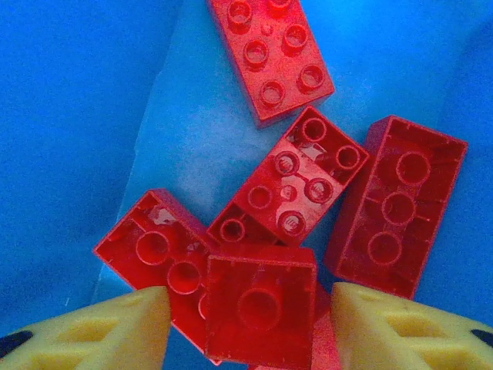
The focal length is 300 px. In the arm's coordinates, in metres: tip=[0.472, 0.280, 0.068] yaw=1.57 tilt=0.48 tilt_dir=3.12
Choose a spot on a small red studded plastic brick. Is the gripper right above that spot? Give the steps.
Small red studded plastic brick: pixel (266, 34)
Going straight down, the gripper lands at: (250, 299)
Error right in the image: about 0.009 m
Error up in the image: about 0.096 m
Image right, in the arm's axes = (cos(yaw), sin(yaw)) = (cos(1.57), sin(1.57)) = (0.001, 1.000)
Image up, in the arm's axes = (-sin(yaw), cos(yaw)) = (-1.000, 0.001)
Move = error right * image right + error up * image up = 0.009 * (0.001, 1.000) + 0.096 * (-1.000, 0.001) = (-0.096, 0.009) m
Goal = tip + move = (0.472, 0.280) + (-0.096, 0.009) = (0.376, 0.289) m
Distance to move = sqrt((-0.096)^2 + 0.009^2) = 0.096 m
Lined up (within 0.02 m)? 0.096 >= 0.02, so no
